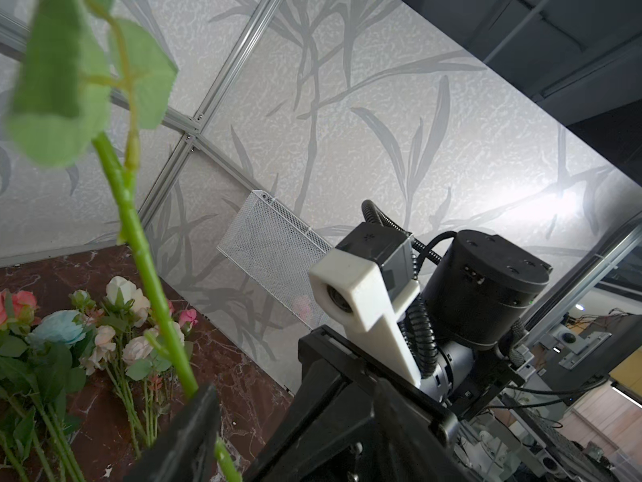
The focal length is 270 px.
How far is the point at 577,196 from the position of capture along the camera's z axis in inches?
28.86

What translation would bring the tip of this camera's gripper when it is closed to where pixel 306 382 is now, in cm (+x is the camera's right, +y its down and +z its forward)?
(0.1, 3.0, 7.2)

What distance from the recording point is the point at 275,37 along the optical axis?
729mm

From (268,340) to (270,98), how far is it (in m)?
0.673

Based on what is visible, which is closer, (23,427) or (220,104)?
(23,427)

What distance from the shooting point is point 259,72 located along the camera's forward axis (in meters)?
0.744

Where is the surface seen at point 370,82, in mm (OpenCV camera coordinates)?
(127, -392, 731)

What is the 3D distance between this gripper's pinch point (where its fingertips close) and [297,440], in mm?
64

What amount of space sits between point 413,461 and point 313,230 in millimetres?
692

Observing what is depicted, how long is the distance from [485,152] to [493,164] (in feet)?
0.118

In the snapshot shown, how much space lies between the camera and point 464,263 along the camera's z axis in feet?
0.627

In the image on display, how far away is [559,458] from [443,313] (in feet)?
2.282

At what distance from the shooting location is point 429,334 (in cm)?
16.6

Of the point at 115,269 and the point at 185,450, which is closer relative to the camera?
the point at 185,450

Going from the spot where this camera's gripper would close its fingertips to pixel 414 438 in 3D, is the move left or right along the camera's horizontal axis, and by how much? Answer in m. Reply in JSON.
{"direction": "right", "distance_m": 0.033}

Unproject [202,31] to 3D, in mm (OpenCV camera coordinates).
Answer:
(-273, -447, 590)

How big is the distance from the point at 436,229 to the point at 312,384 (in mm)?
687

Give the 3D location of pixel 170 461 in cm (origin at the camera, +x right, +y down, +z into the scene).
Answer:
(-3.4, 4.7, 5.8)

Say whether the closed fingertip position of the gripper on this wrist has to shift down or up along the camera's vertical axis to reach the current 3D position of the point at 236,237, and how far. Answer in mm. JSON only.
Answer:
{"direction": "up", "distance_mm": 61}

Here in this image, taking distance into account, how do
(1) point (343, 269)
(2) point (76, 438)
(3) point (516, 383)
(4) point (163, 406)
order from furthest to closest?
(4) point (163, 406) → (2) point (76, 438) → (3) point (516, 383) → (1) point (343, 269)

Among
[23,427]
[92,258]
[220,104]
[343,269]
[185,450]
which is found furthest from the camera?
[220,104]

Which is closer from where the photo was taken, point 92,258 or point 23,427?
point 23,427

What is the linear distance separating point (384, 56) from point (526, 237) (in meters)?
0.574

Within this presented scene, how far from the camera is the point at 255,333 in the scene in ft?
2.743

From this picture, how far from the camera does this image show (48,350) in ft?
1.203

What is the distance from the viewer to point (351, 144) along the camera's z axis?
75.3 centimetres

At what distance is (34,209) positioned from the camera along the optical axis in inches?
19.22
